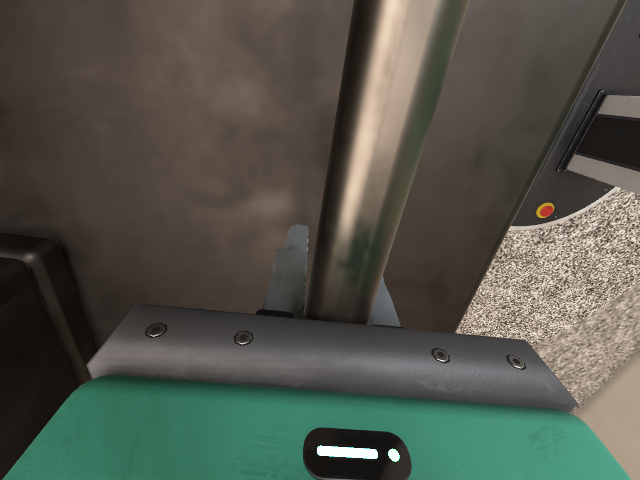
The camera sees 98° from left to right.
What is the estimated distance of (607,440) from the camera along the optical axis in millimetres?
1592

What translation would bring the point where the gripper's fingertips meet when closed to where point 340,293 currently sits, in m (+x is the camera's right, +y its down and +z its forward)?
(0.003, 0.013, -0.090)

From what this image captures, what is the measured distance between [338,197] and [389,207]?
0.012m

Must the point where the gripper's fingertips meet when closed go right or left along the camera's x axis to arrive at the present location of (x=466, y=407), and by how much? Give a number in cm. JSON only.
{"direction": "right", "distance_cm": 2.9}

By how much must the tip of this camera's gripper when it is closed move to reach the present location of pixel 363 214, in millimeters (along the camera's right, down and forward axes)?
(7, -7, -102)

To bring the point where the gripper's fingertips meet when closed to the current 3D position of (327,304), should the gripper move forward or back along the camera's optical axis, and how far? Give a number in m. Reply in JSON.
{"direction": "back", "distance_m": 0.087}

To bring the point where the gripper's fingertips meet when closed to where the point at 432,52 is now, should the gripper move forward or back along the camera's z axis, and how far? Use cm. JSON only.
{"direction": "back", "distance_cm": 11.7}

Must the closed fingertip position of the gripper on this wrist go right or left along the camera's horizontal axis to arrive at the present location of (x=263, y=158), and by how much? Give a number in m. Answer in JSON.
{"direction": "left", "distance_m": 0.049}

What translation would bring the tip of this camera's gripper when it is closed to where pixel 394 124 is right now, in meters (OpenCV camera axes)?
(0.012, -0.023, -0.111)

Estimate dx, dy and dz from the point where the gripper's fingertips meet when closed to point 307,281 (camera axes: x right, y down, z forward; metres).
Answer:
(-0.015, 0.042, 0.133)

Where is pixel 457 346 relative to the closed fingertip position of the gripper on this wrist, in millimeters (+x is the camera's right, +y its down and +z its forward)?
(35, 27, -88)

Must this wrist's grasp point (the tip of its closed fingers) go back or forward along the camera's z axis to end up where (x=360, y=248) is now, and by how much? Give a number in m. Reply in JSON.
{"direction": "back", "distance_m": 0.097}

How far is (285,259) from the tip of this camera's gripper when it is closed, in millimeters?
45

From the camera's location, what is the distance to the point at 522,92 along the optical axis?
0.213 m

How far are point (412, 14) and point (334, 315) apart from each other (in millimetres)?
67

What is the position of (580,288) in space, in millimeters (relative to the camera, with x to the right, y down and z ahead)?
(1201, 224, 1297)

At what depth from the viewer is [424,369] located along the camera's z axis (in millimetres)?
68

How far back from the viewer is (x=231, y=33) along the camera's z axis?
0.637ft

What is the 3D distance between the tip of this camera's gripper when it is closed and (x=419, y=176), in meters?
0.128
